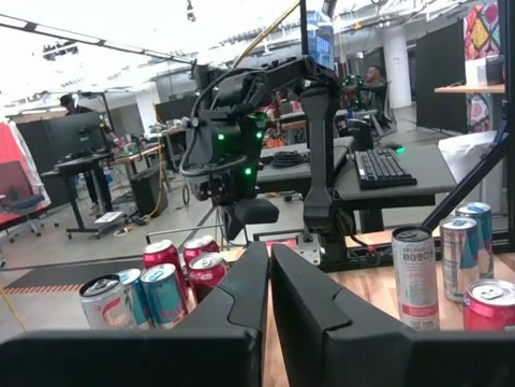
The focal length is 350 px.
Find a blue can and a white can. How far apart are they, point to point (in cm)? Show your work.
Blue can: at (159, 278), depth ≈ 49.3 cm
White can: at (411, 238), depth ≈ 50.6 cm
Offset in the image plane ≈ 36.9 cm
Depth offset = 50.6 - 49.3 = 1.3 cm
Total distance = √(offset in the image plane² + depth offset²) = √(36.9² + 1.3²) = 36.9 cm
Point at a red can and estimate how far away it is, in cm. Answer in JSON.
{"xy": [497, 307], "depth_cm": 37.8}
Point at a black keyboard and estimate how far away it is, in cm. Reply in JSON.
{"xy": [382, 173], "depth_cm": 106.6}
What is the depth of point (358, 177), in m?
1.125
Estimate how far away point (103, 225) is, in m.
4.206
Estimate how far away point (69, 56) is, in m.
5.157
